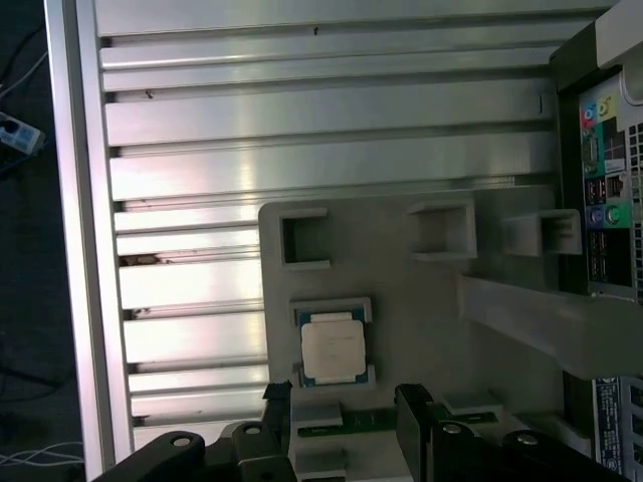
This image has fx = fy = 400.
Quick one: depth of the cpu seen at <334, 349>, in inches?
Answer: 10.7 inches from the camera.
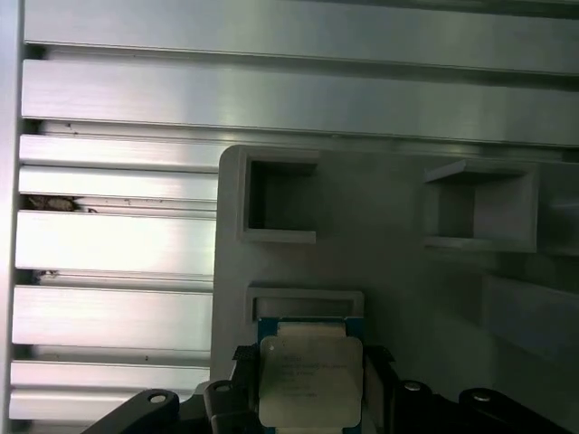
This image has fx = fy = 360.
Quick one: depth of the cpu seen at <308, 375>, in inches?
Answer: 5.6 inches from the camera.
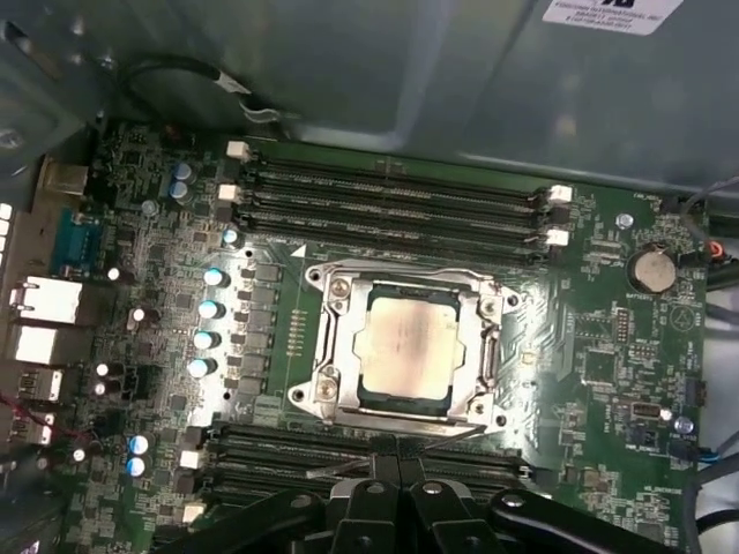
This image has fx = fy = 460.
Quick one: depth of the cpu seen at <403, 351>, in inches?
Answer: 8.2 inches from the camera.
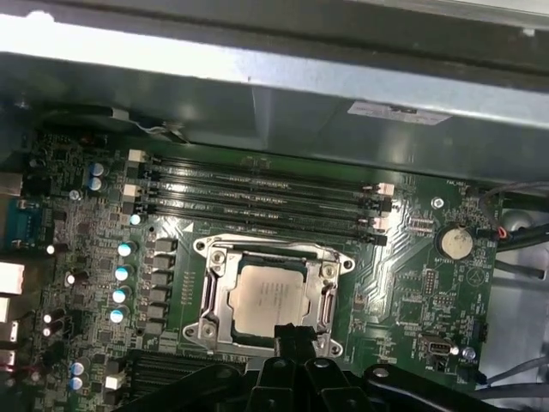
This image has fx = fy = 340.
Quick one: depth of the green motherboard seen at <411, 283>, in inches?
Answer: 8.8 inches from the camera.
